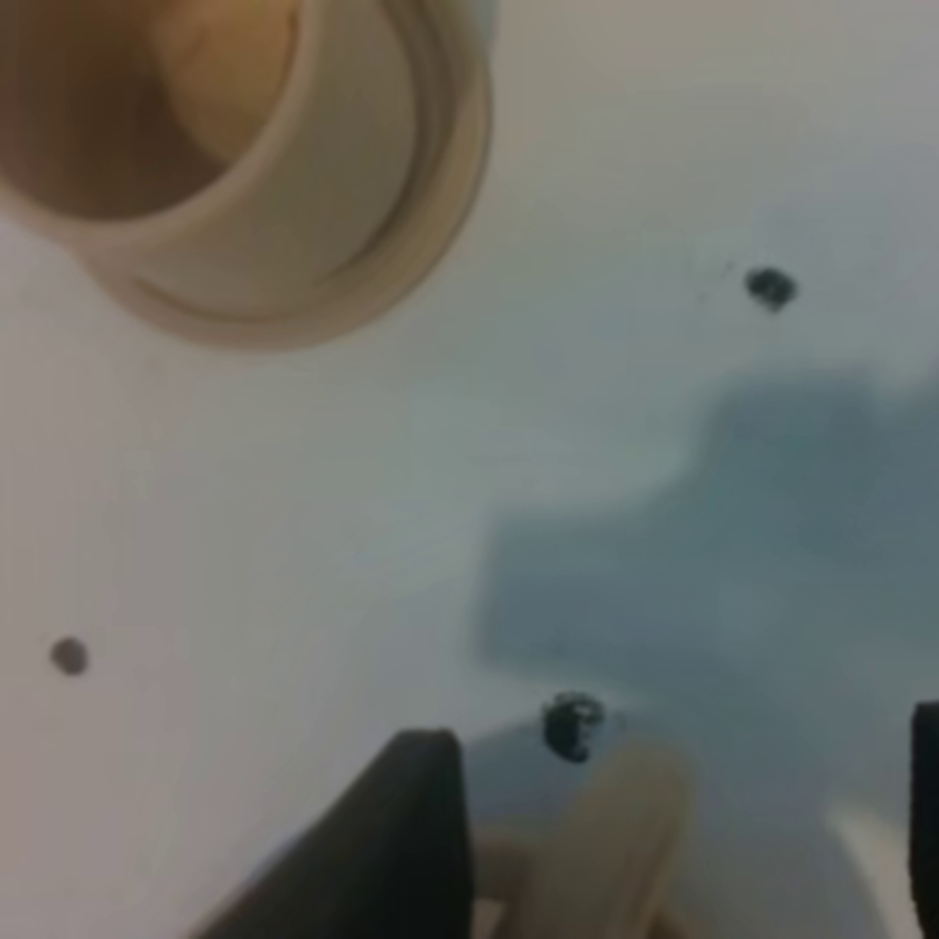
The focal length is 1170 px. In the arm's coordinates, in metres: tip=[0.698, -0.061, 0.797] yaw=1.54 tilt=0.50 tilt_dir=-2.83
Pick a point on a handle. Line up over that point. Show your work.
Handle: pixel (617, 824)
Going straight down, the gripper lands at: (721, 710)
Error right in the picture ~ -0.015 m
Error up in the picture ~ -0.016 m
Picture right, in the arm's axes = (cos(yaw), sin(yaw)) = (cos(1.54), sin(1.54)) = (0.031, 1.000)
Picture up, in the arm's axes = (-sin(yaw), cos(yaw)) = (-1.000, 0.031)
Move = error right * picture right + error up * picture up = -0.015 * (0.031, 1.000) + (-0.016) * (-1.000, 0.031) = (0.016, -0.015) m
New position = tip + move = (0.698, -0.061) + (0.016, -0.015) = (0.714, -0.076) m
Length of the move = sqrt(0.016**2 + (-0.015)**2) = 0.022 m
Lined up already (within 0.02 m)? 0.022 >= 0.02, so no
